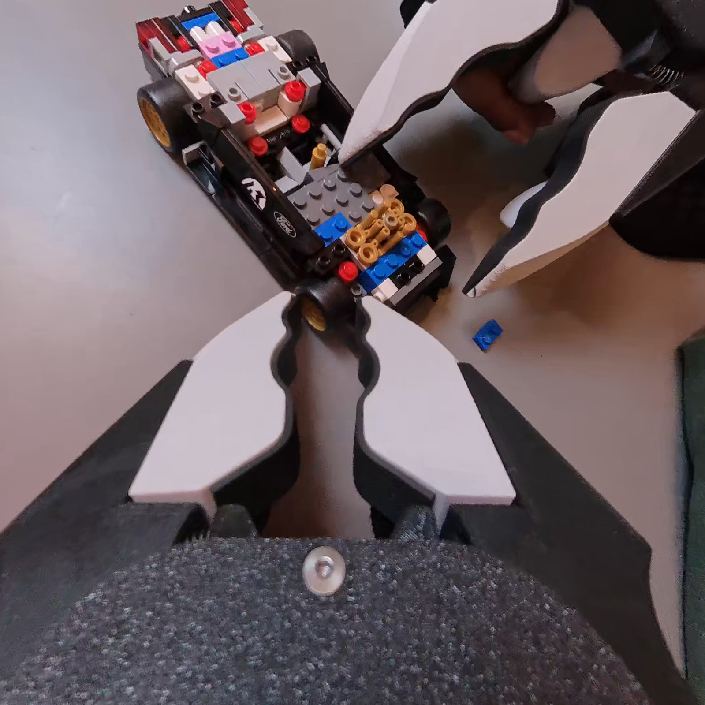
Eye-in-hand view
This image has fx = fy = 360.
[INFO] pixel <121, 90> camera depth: 13.6 cm
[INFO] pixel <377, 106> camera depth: 12.2 cm
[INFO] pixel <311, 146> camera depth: 15.2 cm
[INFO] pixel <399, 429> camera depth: 7.7 cm
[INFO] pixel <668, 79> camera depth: 12.3 cm
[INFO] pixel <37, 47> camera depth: 12.5 cm
